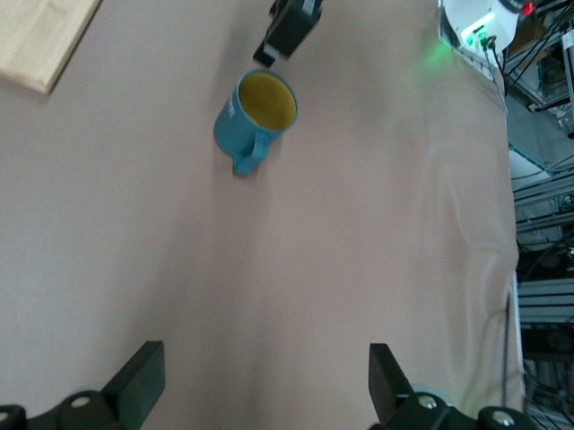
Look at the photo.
Aligning the fingers with the cup, as seen in the wrist camera, takes a vertical move of 7 inches up.
The axial distance from the jaws to the cup is 12 inches.
The arm's lateral step to align the jaws with the cup is 1 inch to the left.
